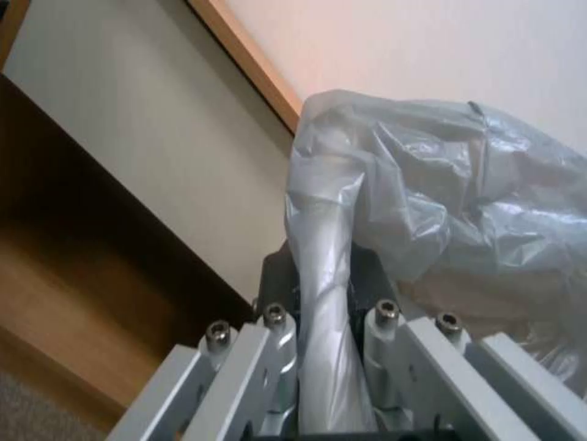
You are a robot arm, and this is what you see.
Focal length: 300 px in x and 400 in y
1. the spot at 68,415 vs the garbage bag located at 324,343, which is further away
spot at 68,415
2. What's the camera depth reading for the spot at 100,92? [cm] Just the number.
27.4
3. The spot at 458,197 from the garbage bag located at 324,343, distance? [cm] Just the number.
9.0
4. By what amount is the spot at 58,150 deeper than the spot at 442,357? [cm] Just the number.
36.6
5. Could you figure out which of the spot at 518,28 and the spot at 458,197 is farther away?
spot at 518,28
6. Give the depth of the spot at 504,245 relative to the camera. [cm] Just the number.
14.6
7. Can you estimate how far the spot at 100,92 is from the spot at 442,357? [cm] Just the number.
31.7
